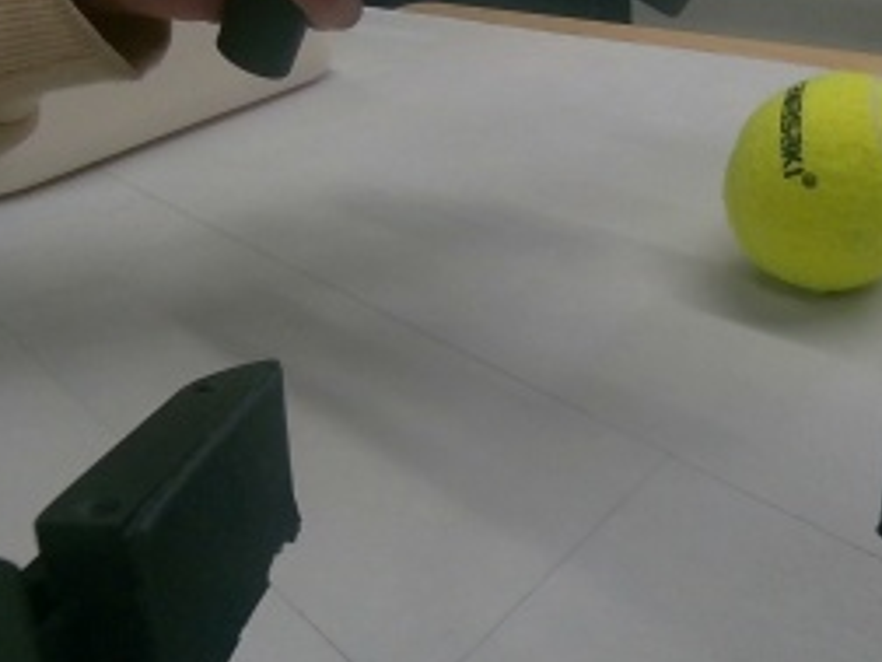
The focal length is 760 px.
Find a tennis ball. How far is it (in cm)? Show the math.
Pixel: (841, 162)
Edge pixels: (838, 75), (838, 288)
Span in the image = 288 - 75 = 213 px
True span ~ 6.3 cm
Depth = focal length * true span / span in the image = 760 * 6.3 / 213 = 22.5 cm
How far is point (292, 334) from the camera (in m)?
0.265
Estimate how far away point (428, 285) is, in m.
0.281
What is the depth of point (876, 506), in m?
0.182
